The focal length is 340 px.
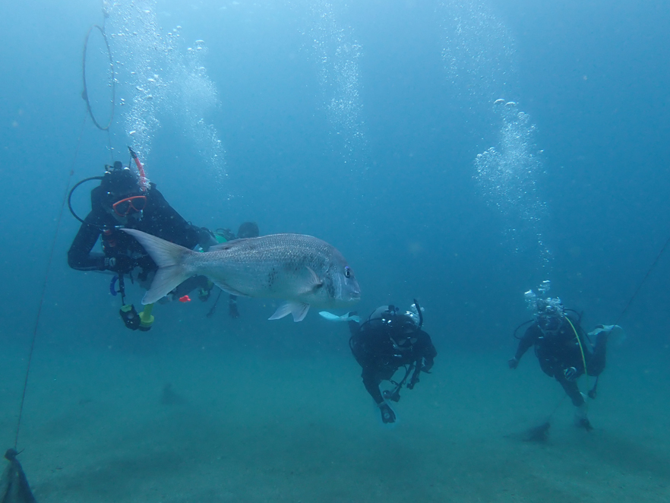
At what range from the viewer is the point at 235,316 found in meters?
7.41

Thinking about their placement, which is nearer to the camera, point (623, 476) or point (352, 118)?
point (623, 476)

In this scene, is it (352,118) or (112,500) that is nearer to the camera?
(112,500)

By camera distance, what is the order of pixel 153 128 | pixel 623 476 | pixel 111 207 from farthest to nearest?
pixel 153 128 → pixel 623 476 → pixel 111 207

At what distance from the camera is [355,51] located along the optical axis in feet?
151

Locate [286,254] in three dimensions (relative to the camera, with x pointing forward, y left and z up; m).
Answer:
(2.51, 0.37, -0.03)

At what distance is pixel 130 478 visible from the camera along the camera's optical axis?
5.90m

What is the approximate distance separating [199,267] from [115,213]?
2.20 m

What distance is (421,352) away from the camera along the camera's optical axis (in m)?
6.16

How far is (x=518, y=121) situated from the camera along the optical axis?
231ft

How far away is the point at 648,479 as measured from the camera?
6.61 meters

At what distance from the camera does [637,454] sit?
7.76 m

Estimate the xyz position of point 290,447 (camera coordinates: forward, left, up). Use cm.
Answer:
(766, 104, -449)

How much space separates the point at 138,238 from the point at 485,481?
6.92 meters

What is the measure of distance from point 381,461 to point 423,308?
2308 centimetres

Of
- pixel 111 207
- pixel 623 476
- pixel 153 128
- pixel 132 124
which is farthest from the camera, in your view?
pixel 153 128

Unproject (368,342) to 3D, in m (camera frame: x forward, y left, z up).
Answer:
(6.24, -0.60, -1.68)

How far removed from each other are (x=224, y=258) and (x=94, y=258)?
2505 mm

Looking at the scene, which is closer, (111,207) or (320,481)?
(111,207)

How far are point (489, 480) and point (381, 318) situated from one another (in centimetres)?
344

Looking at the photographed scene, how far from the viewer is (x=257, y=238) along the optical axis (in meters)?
2.77

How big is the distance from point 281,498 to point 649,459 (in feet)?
26.1

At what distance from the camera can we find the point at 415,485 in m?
5.88
